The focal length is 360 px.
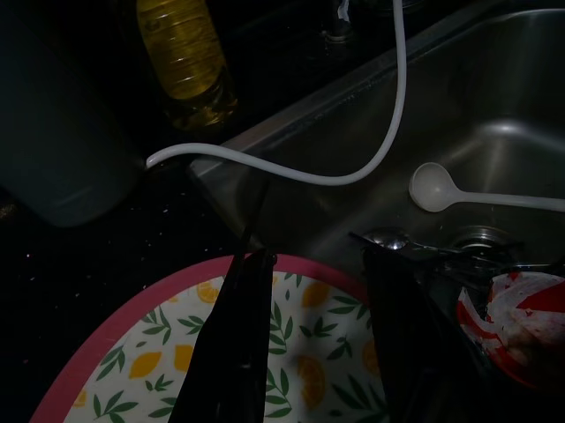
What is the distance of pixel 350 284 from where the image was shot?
19.8 cm

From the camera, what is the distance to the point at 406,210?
0.520 m

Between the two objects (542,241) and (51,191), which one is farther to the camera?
(542,241)

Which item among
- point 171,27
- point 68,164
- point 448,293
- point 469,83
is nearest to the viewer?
point 68,164

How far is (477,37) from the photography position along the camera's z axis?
0.478 m

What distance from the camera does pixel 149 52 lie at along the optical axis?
1.103 ft

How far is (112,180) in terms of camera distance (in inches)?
12.05

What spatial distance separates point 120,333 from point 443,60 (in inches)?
19.21

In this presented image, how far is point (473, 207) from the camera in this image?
50.3 cm

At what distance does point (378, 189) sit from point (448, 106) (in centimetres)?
16.1

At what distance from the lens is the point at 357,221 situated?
51.3 centimetres

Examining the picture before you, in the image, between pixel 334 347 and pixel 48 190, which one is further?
pixel 48 190

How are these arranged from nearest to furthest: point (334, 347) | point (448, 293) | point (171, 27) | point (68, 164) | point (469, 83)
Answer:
point (334, 347) → point (68, 164) → point (171, 27) → point (448, 293) → point (469, 83)

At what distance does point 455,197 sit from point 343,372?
41.3cm

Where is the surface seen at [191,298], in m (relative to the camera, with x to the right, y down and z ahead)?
(-0.060, 0.055, 0.219)

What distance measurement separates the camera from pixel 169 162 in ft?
1.162

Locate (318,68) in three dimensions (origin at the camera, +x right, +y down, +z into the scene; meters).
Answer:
(0.037, -0.171, 0.423)

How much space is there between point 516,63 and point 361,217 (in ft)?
1.019

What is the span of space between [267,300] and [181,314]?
14.8 cm

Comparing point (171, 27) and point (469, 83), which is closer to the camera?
point (171, 27)

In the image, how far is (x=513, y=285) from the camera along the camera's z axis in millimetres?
368

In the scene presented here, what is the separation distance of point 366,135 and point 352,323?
33.6 centimetres

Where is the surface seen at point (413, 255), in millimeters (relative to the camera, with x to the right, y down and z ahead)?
(172, 61, 480)
